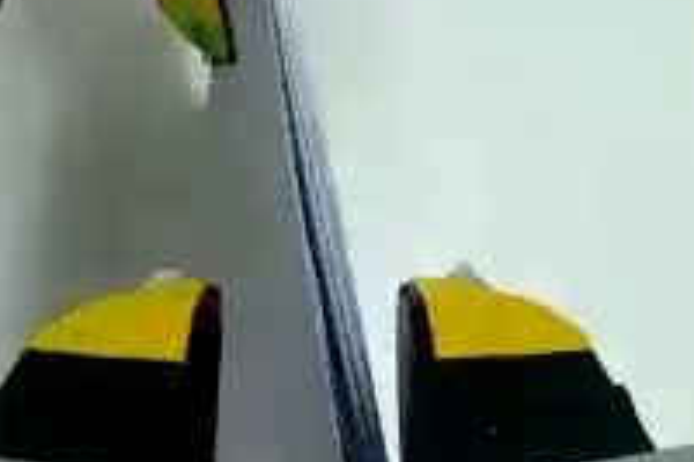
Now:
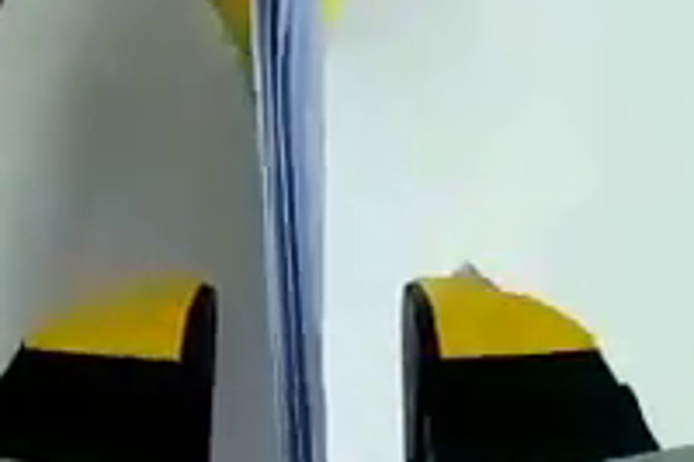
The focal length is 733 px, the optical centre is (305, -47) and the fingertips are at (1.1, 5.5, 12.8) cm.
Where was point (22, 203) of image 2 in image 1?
[9, 250]
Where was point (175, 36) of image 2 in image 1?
[140, 103]
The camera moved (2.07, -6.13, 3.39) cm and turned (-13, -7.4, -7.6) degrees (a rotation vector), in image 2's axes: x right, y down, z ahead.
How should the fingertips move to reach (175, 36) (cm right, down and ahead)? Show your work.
Match in image 1: (140, 103)
Lens distortion: small
Corrected for the turn = (140, 103) rotated by (13, 7.4, 7.6) degrees = (232, -82)
Disparity in y = -82 - 36 = -118 px
Pixels from centre = -82 - (-47) = -35 px
Depth = (focal length · move down - pixels from centre · move ahead) / disparity = (733 · (-6.13) - (-35) · 3.39) / (-118) = (-4493.29 - (-118.65)) / (-118) = -4374.64 / (-118) = 37.1 cm
Right of the camera = (x - centre x) · depth / focal length = (175 - 305) · 37.1 / 733 = -6.6 cm
Down from the camera = (y - centre y) · depth / focal length = (36 - (-47)) · 37.1 / 733 = 4.2 cm
From the fingertips = (right, down, depth) - fingertips = (-6.6, 4.2, 37.1) - (1.1, 5.5, 12.8) = (-7.7, -1.3, 24.3) cm
Would the fingertips close on that exact spot? no
